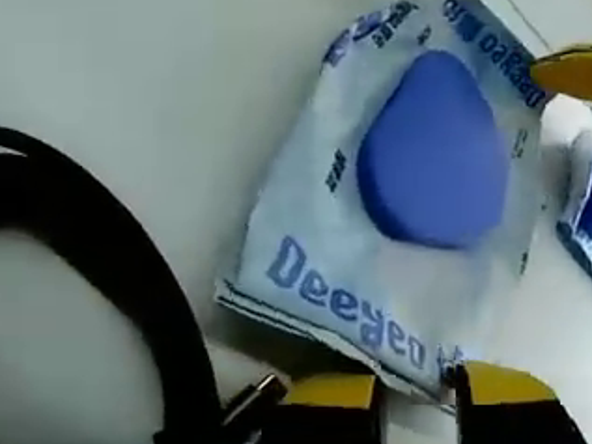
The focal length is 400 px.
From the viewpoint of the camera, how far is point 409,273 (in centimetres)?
13.2

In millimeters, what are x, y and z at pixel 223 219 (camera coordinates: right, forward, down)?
(-22, 117, -1)

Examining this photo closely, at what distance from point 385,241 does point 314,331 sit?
0.139ft

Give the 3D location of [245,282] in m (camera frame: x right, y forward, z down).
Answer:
(-0.014, 0.106, 0.016)

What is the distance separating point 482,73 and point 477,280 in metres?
0.117

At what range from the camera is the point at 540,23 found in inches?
11.55

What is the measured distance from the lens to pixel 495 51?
0.193 metres

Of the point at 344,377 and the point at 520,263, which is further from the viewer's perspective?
the point at 520,263

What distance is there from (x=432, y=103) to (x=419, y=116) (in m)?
0.013

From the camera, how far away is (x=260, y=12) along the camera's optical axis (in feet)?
0.471

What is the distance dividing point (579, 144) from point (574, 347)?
14.1 cm

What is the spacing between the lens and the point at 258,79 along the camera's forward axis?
13.5cm

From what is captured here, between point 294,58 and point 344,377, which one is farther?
point 294,58

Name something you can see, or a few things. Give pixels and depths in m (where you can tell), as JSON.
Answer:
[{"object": "round white table", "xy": [38, 28]}, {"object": "white Deeyeo bag", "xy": [314, 211], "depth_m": 0.119}, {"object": "black cable coil", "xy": [0, 346]}]

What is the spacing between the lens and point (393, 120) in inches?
5.60

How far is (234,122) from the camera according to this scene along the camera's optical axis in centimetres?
12.7

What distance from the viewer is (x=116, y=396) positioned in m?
0.090

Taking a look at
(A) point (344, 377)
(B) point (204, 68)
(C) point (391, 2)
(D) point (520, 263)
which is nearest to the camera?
(A) point (344, 377)
